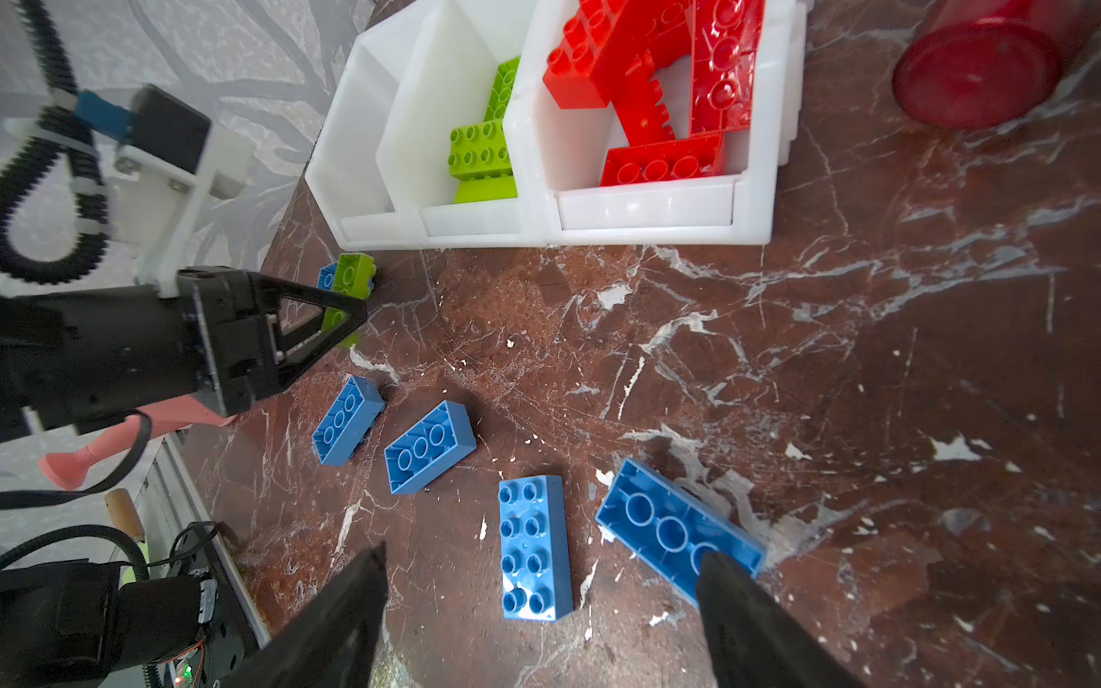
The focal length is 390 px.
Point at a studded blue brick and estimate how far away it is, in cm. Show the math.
Location: (535, 547)
Edges: (501, 549), (567, 547)
Size in pixels = √((567 − 501)² + (549 − 547)²) = 66 px
Physical size ≈ 3.6 cm
Depth = focal length × physical size / size in pixels = 390 × 3.6 / 66 = 21.3 cm
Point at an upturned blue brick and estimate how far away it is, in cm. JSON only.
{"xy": [680, 524], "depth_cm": 17.1}
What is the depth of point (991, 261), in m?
0.152
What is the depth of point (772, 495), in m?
0.169
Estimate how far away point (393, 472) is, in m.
0.268
